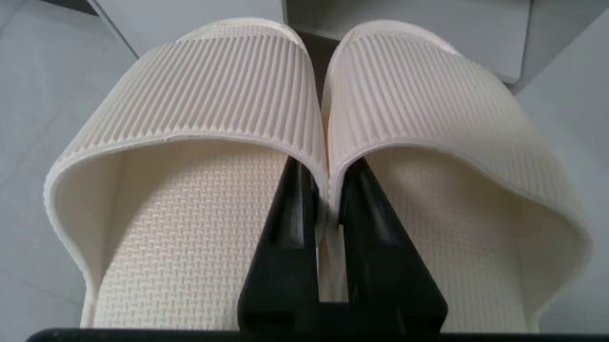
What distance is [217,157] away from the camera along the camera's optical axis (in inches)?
5.33

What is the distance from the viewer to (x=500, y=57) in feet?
1.265

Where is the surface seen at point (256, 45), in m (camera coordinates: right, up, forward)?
(-0.020, 0.055, 0.137)

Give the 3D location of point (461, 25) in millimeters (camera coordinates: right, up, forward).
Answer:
(205, 184, 391)

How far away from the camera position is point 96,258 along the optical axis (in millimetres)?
118

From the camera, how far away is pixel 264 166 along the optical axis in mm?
133

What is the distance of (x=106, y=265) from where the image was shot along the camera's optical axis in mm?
120

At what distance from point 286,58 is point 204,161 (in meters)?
0.057

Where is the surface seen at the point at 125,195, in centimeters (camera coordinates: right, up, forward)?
(-7.4, -1.1, 12.9)

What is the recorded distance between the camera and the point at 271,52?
0.133 m

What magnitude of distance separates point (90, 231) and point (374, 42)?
14.5 centimetres

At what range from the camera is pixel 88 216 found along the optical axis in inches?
4.56

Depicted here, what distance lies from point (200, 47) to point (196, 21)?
0.289 metres

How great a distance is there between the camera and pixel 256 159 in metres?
0.135

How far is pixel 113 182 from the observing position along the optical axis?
12.6 cm
